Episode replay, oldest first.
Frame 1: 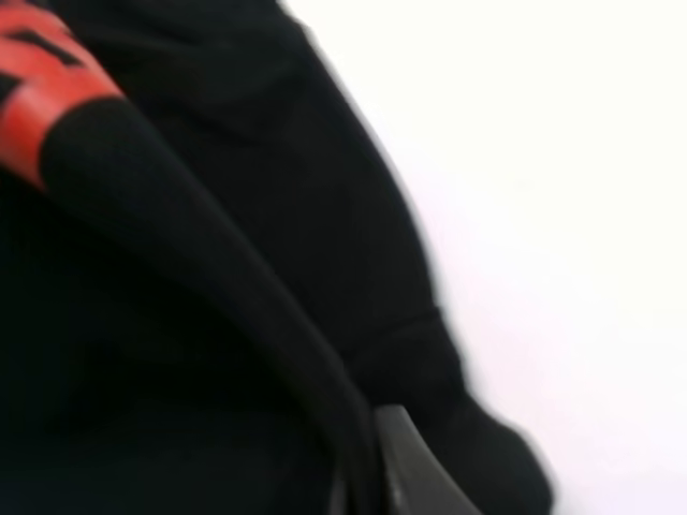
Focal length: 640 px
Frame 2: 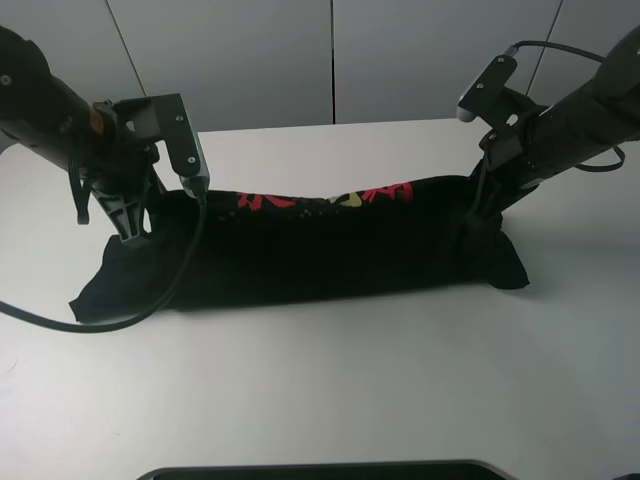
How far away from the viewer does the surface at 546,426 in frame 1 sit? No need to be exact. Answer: 23 centimetres
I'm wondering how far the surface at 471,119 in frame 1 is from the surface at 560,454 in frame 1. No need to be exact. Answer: 12 centimetres
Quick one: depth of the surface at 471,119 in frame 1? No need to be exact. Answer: 24 centimetres
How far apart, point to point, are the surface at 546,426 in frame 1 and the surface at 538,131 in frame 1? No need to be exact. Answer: 11 centimetres
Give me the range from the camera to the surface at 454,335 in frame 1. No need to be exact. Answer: 23 centimetres
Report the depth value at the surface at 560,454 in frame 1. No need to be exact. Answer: 23 centimetres
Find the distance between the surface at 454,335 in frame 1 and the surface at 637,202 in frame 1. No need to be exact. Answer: 9 centimetres
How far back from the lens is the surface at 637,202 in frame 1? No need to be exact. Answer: 25 centimetres
